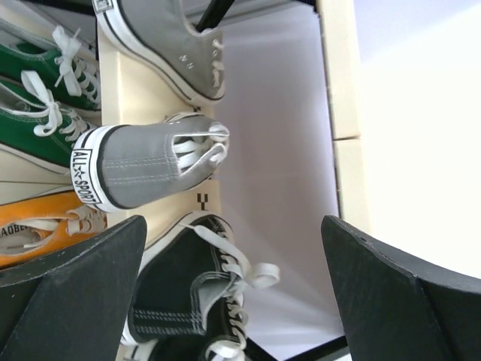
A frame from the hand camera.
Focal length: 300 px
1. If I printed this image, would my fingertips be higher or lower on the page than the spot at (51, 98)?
Lower
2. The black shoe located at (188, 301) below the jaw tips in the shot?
Yes
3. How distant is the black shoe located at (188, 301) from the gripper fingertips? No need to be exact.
Approximately 4 inches
